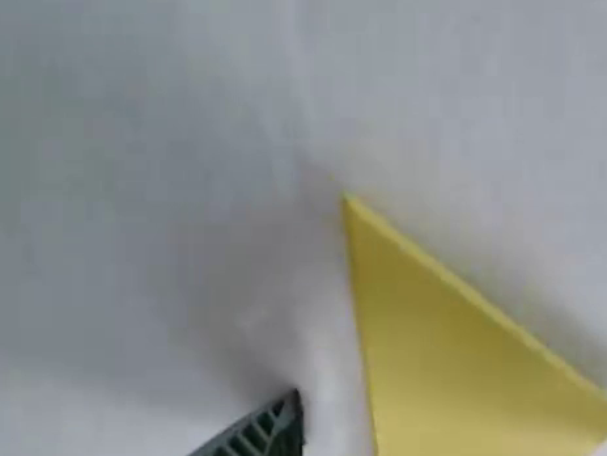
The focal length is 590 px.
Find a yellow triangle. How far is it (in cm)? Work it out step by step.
Location: (466, 400)
Edge pixels: (370, 409), (589, 380)
Apparent size = sqrt((589 - 370)^2 + (409 - 380)^2) = 221 px
True size ≈ 4.5 cm
Distance from the camera = focal length * true size / apparent size = 590 * 4.5 / 221 = 12.0 cm
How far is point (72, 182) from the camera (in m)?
0.10
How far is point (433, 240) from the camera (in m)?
0.11
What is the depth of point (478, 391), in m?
0.12
